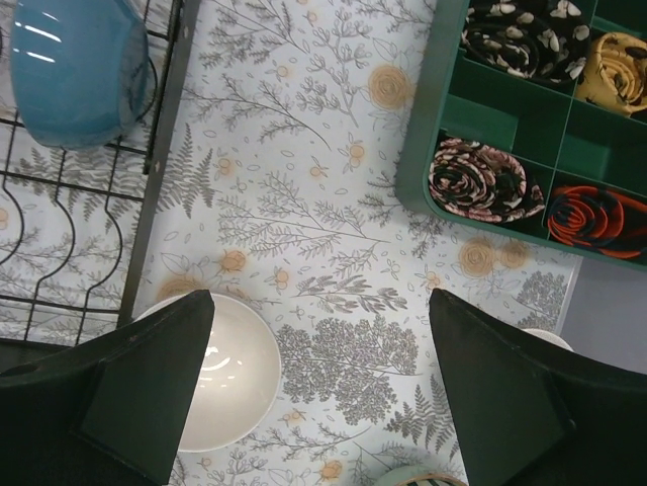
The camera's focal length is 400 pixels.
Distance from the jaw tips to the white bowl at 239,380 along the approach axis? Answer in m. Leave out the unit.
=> 0.047
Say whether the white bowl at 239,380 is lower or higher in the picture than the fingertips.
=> lower
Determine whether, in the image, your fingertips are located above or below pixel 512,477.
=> above
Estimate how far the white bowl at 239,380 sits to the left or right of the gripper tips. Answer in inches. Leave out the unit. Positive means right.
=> -2.8
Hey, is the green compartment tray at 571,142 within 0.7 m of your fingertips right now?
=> yes
